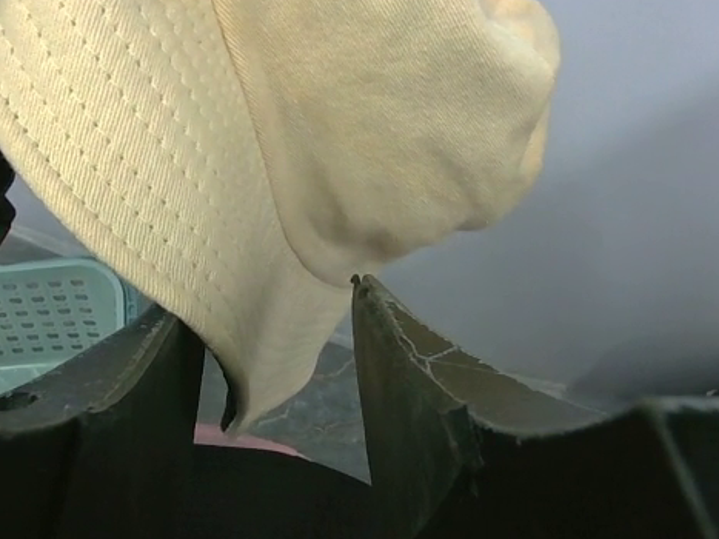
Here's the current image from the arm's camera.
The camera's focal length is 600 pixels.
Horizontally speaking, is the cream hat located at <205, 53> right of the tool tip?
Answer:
no
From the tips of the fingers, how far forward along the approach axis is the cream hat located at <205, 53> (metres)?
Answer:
0.023
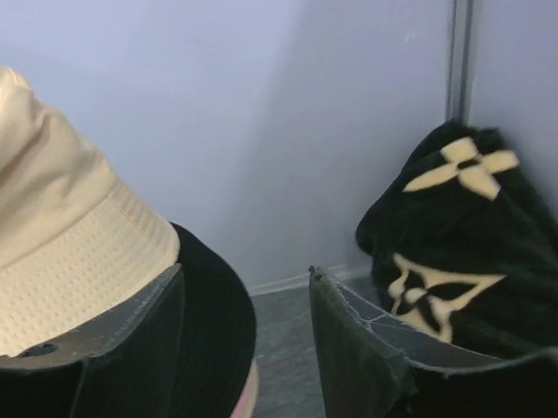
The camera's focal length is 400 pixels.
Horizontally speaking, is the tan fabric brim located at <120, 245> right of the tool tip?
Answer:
no
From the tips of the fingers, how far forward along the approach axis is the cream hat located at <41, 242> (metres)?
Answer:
0.044
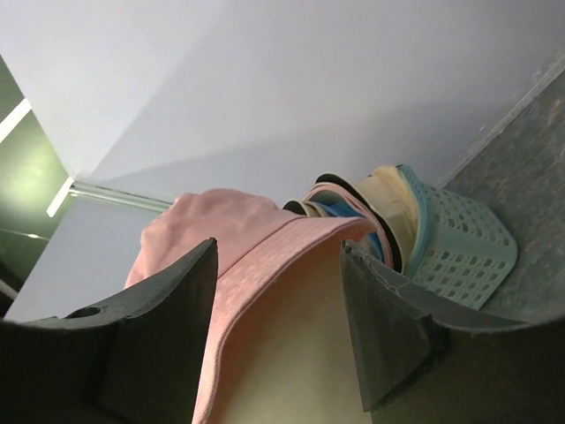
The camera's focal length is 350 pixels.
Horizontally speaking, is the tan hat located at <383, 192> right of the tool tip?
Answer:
yes
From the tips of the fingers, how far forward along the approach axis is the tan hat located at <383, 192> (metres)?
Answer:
0.276
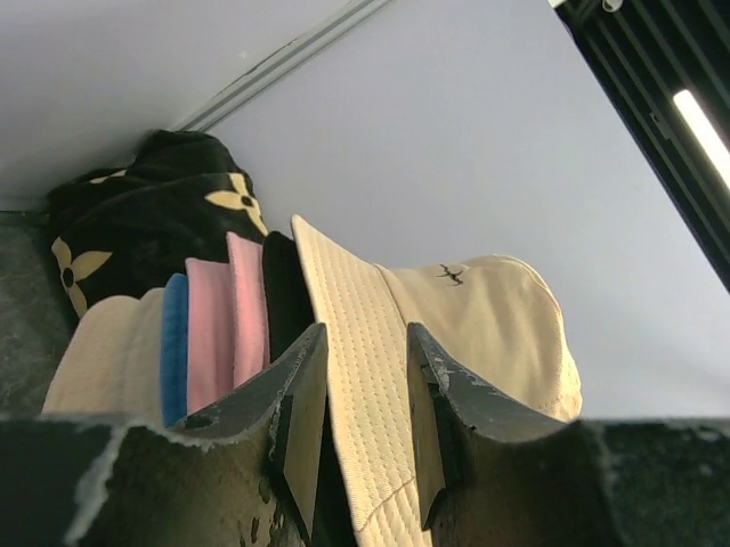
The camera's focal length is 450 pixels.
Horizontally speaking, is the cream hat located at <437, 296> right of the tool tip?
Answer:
yes
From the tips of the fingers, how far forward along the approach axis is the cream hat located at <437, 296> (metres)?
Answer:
0.072
